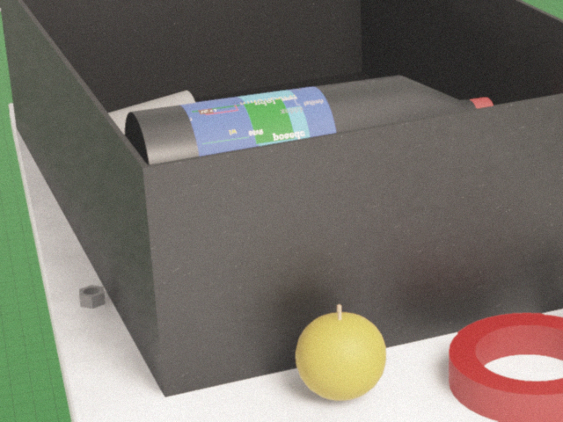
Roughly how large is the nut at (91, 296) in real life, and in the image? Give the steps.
Real size ≈ 1.9 cm
Edges: (79, 296), (104, 296)
Size in pixels = 104 − 79 = 25 px
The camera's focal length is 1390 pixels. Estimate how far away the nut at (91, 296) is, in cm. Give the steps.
Distance from the camera = focal length × real size / size in pixels = 1390 × 1.9 / 25 = 105.6 cm
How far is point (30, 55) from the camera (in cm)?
128.1
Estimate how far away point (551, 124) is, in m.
0.982
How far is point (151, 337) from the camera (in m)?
0.962
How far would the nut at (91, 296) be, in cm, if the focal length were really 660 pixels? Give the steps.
Distance from the camera = focal length × real size / size in pixels = 660 × 1.9 / 25 = 50.2 cm
